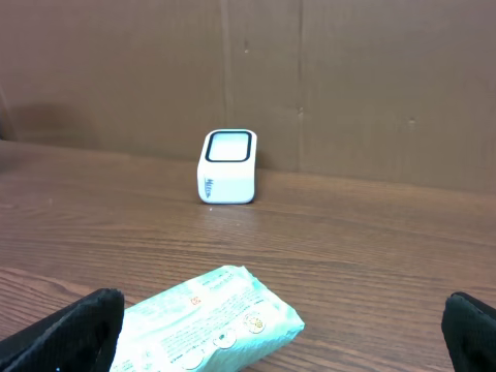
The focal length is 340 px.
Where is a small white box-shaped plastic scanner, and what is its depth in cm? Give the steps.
Location: (226, 165)
Endpoints: (198, 166), (254, 166)
Span in pixels = 254 - 198 = 56 px
Real span ≈ 8.7 cm
Depth = focal length * real span / span in pixels = 340 * 8.7 / 56 = 52.8 cm
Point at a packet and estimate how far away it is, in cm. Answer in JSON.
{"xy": [215, 323], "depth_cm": 18.7}
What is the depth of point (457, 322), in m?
0.09
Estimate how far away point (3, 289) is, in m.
0.36
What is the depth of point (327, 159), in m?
0.64
